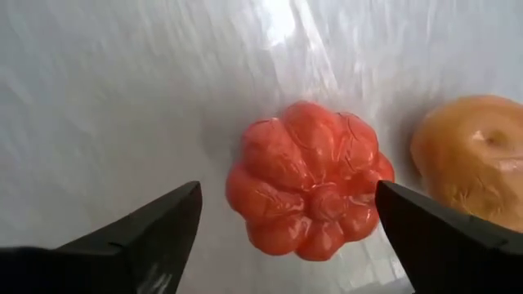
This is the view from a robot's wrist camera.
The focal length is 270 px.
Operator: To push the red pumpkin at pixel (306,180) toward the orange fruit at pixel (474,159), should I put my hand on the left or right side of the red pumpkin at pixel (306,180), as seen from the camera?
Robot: Left
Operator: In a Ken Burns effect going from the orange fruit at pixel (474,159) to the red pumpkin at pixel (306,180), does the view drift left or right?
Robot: Left
